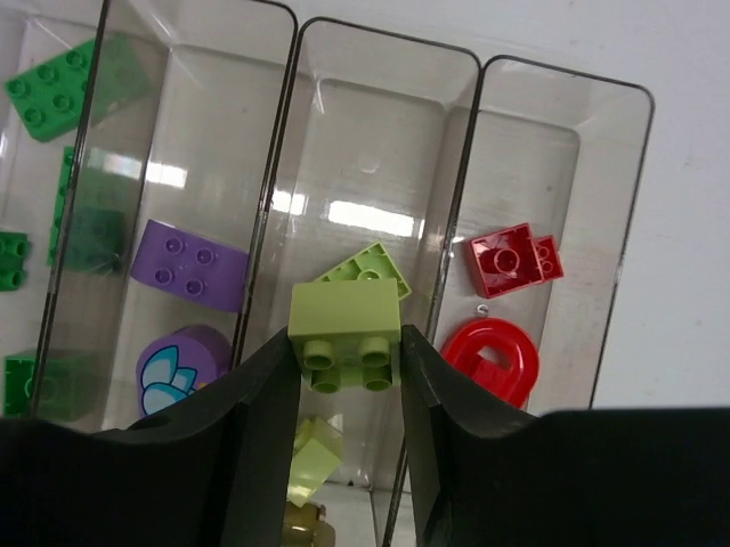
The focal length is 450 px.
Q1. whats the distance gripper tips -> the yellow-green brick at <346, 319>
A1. 2.1 centimeters

